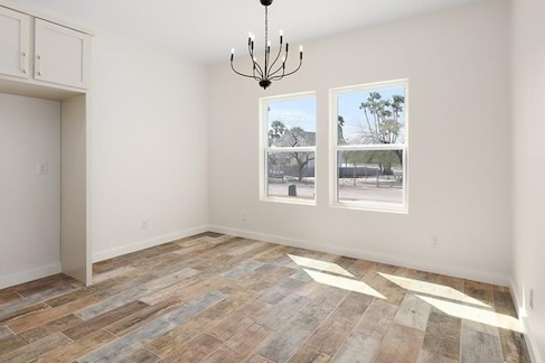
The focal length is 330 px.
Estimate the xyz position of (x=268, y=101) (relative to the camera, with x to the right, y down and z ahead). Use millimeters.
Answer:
(-80, -1226, 4915)

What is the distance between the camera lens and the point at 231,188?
5.21 metres

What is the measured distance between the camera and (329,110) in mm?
4262

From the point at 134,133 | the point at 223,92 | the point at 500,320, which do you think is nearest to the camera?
the point at 500,320

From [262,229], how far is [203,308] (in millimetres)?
2248

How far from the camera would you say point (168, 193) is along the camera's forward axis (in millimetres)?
4750

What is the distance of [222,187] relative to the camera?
5310 millimetres

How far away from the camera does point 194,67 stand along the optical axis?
5.06 metres

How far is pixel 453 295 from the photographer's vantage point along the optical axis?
3125mm

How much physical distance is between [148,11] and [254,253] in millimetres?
3093

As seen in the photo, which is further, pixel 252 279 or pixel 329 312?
pixel 252 279

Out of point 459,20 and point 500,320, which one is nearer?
point 500,320

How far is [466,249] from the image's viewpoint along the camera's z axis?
11.5 feet

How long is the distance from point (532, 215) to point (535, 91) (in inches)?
31.1

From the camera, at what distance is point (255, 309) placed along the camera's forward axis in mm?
2770

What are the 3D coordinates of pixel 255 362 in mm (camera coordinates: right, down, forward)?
(-111, 1102, 2083)

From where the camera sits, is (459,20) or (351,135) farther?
(351,135)

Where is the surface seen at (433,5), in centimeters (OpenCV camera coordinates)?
(163, -180, 332)

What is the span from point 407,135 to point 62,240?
13.1 ft

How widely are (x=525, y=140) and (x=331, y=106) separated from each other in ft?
7.27

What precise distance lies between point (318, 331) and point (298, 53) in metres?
3.47

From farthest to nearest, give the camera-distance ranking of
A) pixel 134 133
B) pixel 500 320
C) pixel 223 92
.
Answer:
1. pixel 223 92
2. pixel 134 133
3. pixel 500 320

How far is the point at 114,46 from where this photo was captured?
152 inches
